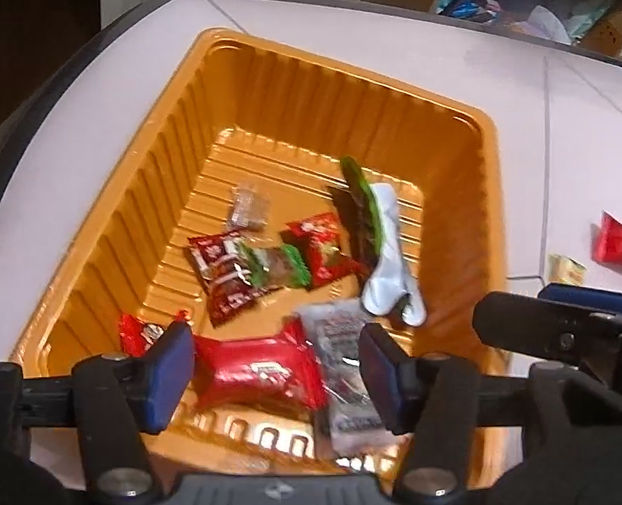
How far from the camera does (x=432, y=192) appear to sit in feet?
1.223

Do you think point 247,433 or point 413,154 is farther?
point 413,154

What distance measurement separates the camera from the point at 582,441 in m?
0.064

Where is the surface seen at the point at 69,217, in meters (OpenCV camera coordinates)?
(-0.154, -0.020, 0.307)

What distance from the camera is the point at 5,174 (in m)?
0.310

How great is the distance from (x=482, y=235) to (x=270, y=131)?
0.173 m

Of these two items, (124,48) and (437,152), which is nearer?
(437,152)

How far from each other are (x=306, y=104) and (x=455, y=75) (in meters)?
0.221

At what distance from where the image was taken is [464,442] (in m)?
0.074

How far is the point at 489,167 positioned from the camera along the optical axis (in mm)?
321

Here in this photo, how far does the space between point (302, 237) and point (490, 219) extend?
11.5 centimetres

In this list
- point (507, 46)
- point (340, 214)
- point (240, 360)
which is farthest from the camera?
point (507, 46)

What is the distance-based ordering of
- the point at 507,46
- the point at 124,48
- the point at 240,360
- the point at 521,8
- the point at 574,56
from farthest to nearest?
the point at 521,8, the point at 574,56, the point at 507,46, the point at 124,48, the point at 240,360

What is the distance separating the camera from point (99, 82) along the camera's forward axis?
1.243 ft

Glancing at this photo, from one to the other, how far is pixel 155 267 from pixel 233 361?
84 millimetres

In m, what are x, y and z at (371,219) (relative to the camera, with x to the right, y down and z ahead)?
(0.038, -0.020, 0.323)

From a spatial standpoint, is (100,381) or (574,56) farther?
(574,56)

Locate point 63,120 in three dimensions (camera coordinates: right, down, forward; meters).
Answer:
(-0.185, -0.097, 0.349)

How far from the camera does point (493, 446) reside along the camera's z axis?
0.705 feet

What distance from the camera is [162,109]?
282mm

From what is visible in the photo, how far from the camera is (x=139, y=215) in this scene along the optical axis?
26.4 centimetres

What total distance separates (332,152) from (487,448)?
0.787 ft

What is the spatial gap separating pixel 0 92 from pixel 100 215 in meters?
1.408
